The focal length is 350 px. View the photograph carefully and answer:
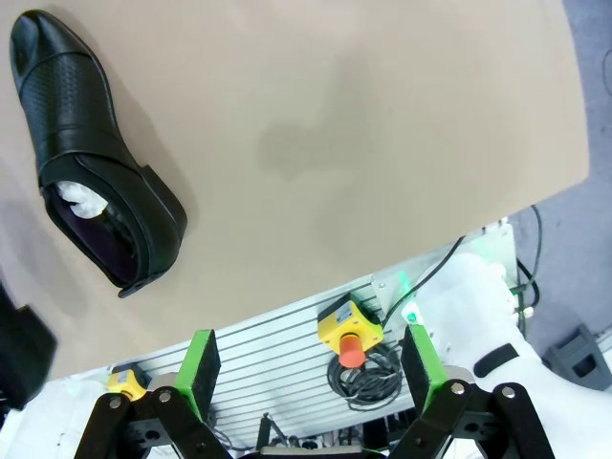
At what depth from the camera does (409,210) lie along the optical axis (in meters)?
0.319

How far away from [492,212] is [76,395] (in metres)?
0.941

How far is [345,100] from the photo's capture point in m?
0.266

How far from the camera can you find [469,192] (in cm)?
31.0

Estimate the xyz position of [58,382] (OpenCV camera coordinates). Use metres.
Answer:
(-0.647, 0.382, 0.689)

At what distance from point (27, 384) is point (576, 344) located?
249.0 cm

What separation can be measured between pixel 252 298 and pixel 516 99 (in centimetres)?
33.4

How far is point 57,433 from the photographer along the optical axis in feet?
1.786

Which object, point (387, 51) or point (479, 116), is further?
point (479, 116)

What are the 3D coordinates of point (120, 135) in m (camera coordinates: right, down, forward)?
(-0.155, -0.085, 0.255)

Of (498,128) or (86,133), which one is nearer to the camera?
(86,133)

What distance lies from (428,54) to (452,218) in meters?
0.159

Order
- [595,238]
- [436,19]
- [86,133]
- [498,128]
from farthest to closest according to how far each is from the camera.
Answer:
1. [595,238]
2. [498,128]
3. [436,19]
4. [86,133]

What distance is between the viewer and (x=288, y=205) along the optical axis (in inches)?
12.34

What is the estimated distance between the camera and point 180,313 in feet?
1.245

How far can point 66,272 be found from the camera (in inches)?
13.69

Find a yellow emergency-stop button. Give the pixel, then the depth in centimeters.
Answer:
(351, 337), 50.2 centimeters

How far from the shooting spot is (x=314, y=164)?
29.4cm
